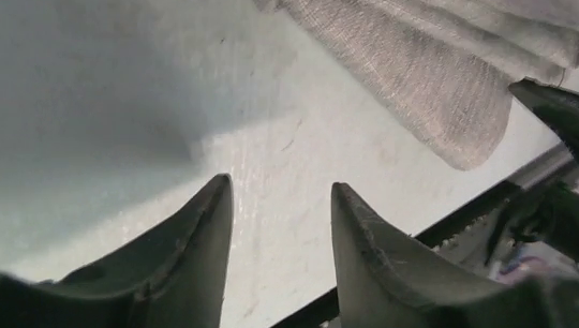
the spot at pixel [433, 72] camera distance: 20 centimeters
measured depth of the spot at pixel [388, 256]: 9 centimeters
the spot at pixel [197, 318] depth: 9 centimeters
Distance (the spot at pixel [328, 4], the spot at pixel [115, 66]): 7 centimeters
